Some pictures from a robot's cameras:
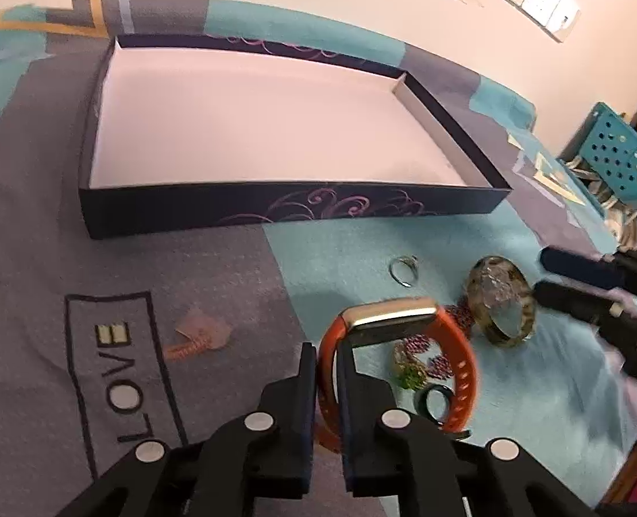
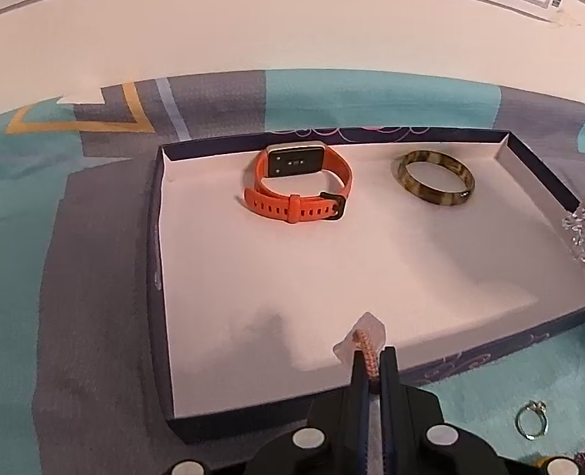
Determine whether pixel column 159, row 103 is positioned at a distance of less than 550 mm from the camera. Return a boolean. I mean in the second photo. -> True
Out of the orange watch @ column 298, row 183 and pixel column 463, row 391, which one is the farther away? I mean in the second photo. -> The orange watch @ column 298, row 183 is the farther one.
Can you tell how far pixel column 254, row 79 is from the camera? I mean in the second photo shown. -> Roughly 313 mm.
